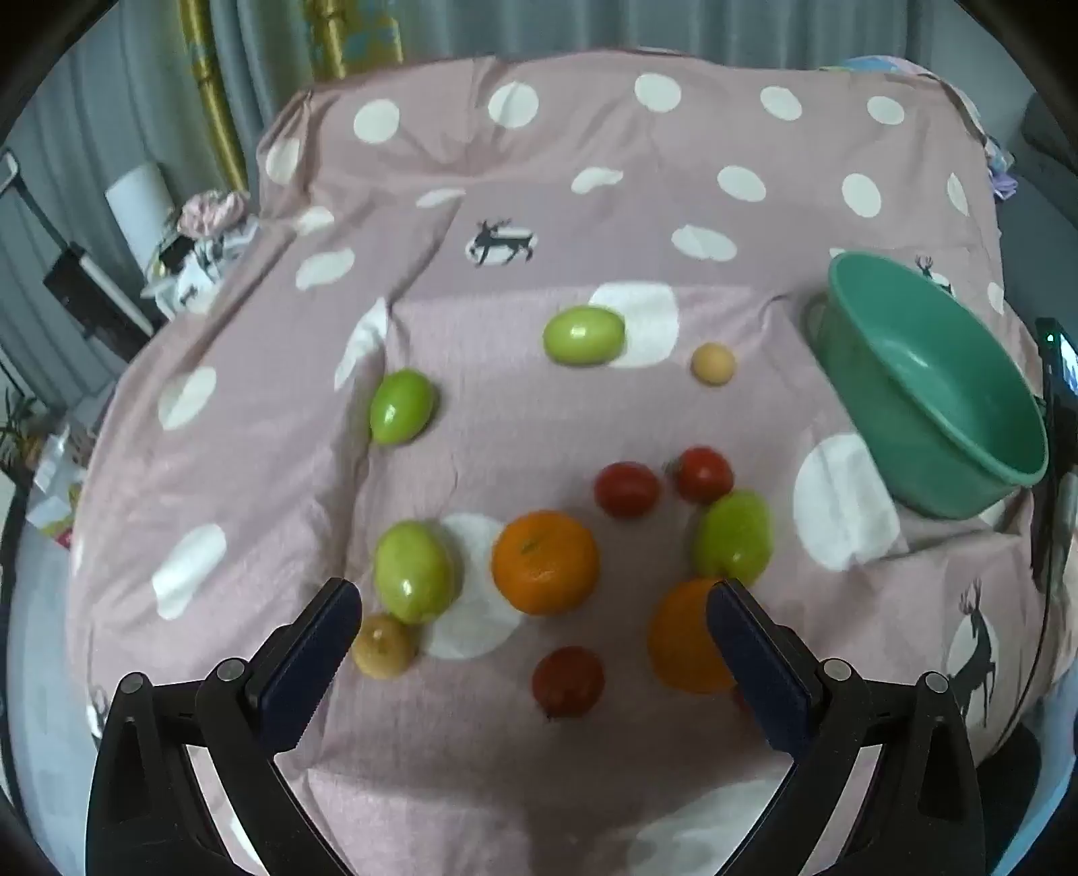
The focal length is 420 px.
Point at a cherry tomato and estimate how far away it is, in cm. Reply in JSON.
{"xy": [626, 488], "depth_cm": 18.7}
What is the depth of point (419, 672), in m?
0.160
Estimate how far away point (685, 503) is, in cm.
20.0
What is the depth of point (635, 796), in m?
0.118
